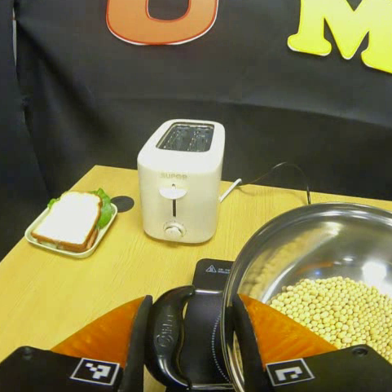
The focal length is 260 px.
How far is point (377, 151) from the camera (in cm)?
59.2
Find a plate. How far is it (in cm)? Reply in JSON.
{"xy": [82, 254], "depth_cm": 34.6}
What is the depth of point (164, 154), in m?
0.345
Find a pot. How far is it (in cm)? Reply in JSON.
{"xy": [357, 282], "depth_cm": 21.8}
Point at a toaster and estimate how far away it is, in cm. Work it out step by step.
Pixel: (180, 178)
Edge pixels: (138, 176), (220, 184)
Span in pixels = sqrt((220 - 138)**2 + (184 - 176)**2) = 82 px
Physical span ~ 11.2 cm
Depth = focal length * physical span / span in pixels = 260 * 11.2 / 82 = 35.5 cm
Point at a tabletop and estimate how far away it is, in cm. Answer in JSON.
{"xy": [39, 289], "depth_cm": 29.1}
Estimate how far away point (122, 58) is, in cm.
51.7
